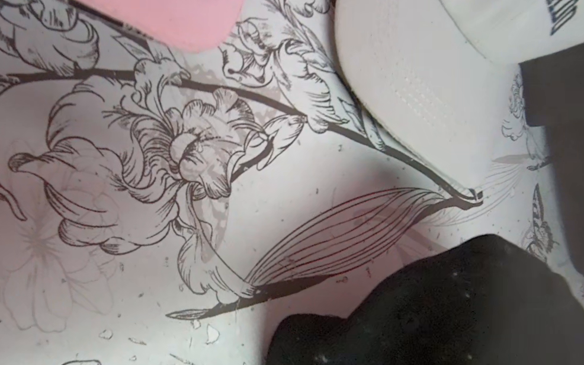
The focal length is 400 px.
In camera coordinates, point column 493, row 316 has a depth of 17.8 cm.
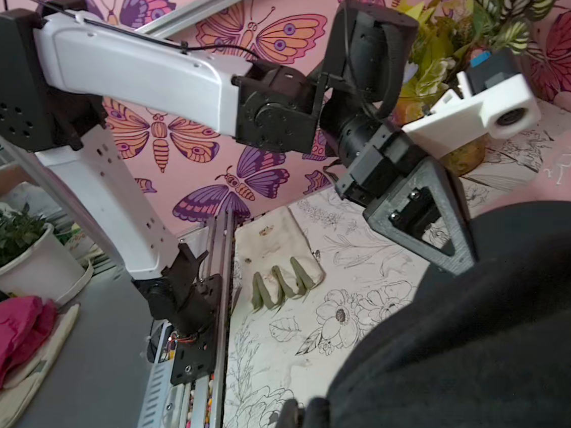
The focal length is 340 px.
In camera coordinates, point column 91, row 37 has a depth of 30.8 cm.
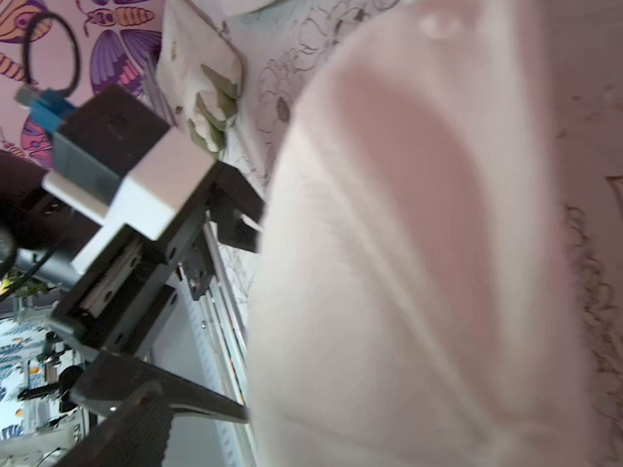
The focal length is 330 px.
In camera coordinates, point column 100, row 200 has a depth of 13.1 cm.
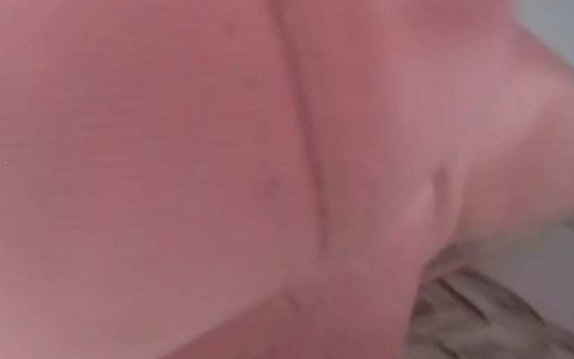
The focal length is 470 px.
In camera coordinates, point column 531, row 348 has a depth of 12.4 cm.
